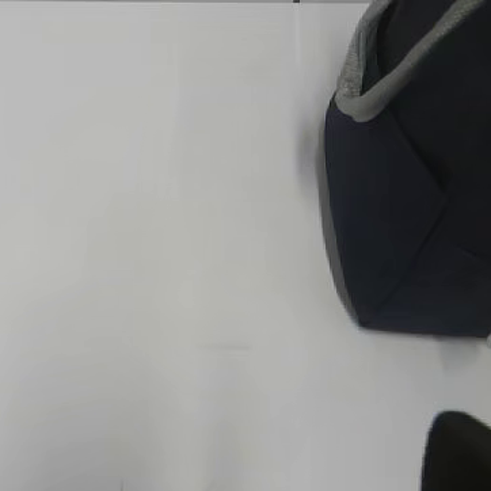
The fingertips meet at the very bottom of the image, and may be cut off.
Prompt: After going 60 centimetres forward, am I still short of the grey strap at (358,105)?
Response: no

Prompt: Please say if the bag at (472,149) is on the left or right of the tool.
Response: Relative to my fingers, the bag at (472,149) is on my right.

Prompt: Measure the sideways offset of the grey strap at (358,105) from the jaws.
Response: In the left-right direction, the grey strap at (358,105) is displaced from the claw by 9.6 centimetres right.

